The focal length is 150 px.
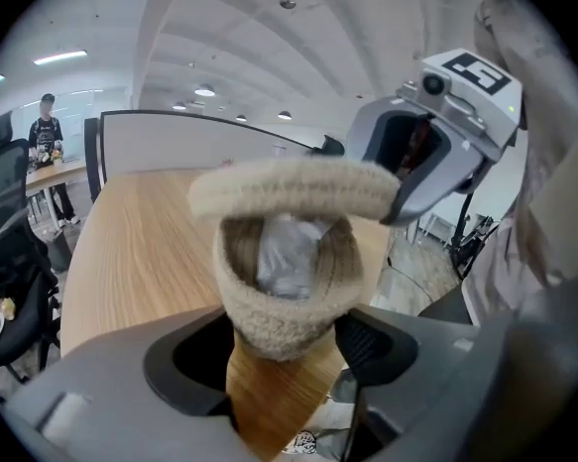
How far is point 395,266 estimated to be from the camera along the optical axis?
1.84 meters

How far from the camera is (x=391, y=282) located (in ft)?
5.04

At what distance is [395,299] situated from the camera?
1.29m

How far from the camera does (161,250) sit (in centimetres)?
15.2

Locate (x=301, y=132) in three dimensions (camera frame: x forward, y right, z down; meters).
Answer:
(5.644, 0.550, -4.171)

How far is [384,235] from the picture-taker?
1.282 ft

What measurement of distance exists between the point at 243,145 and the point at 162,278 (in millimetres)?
844

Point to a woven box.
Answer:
(283,314)

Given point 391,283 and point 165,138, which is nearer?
point 165,138

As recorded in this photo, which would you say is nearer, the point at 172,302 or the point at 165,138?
the point at 172,302

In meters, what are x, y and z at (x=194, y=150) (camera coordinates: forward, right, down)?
(0.579, -0.437, -0.380)

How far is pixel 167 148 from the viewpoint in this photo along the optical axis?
0.48 meters

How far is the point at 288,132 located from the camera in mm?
5676

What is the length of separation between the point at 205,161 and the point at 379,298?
1.77m

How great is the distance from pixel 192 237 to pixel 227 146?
27.85 inches

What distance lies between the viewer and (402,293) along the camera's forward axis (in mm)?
1385

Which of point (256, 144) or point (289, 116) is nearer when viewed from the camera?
point (256, 144)

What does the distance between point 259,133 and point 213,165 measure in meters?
0.34
